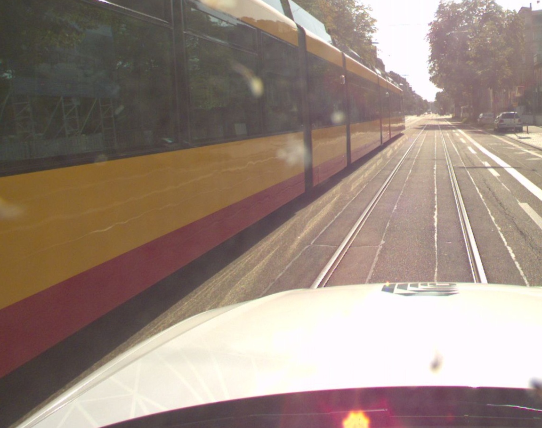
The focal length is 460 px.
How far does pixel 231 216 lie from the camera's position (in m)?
5.10

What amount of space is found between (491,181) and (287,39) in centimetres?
538

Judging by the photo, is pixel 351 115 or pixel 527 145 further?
pixel 527 145

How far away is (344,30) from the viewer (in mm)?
40669

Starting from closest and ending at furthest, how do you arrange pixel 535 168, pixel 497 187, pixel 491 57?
1. pixel 497 187
2. pixel 535 168
3. pixel 491 57

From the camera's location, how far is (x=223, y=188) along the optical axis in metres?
4.84

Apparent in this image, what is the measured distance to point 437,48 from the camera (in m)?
47.8

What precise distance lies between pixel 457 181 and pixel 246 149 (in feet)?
18.5

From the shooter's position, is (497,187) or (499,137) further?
(499,137)

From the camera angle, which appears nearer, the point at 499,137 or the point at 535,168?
the point at 535,168

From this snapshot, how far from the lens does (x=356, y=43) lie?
4444cm

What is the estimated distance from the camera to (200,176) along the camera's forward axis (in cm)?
445

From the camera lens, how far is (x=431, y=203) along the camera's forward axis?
23.6 feet

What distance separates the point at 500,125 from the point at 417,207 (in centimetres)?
2526

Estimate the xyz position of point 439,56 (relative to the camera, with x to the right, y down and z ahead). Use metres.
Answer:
(18.72, -17.37, 48.27)

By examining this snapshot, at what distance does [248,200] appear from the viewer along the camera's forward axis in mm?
5389

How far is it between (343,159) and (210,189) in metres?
5.94

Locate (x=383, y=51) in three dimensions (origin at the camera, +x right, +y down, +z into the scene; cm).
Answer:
(1105, -1628, 4501)

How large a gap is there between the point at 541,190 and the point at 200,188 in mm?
6362

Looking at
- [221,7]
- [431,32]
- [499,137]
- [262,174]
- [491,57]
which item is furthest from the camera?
[431,32]

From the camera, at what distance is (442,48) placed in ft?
155

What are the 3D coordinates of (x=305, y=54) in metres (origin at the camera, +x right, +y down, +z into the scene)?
(0.51, -2.61, 7.64)

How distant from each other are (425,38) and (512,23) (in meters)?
11.5
